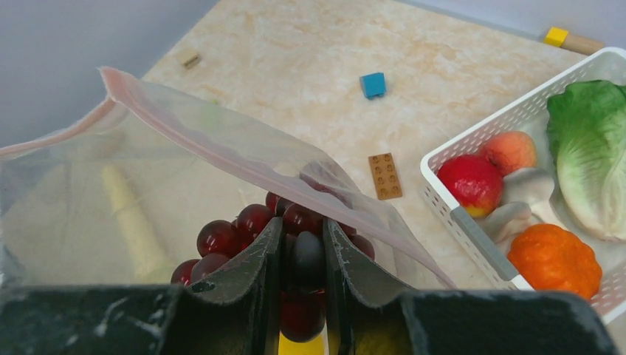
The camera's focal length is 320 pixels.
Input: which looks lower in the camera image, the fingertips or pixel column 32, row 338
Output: pixel column 32, row 338
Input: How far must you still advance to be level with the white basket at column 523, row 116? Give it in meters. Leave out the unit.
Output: 0.24
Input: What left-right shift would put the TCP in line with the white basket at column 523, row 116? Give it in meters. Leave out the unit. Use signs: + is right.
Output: 0.28
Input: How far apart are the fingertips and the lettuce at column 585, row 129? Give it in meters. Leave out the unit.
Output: 0.36
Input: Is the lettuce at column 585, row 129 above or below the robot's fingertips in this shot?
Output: above
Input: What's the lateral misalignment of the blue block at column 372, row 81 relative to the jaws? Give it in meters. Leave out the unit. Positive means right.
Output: 0.09
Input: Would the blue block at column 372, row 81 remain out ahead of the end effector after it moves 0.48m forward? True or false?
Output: false
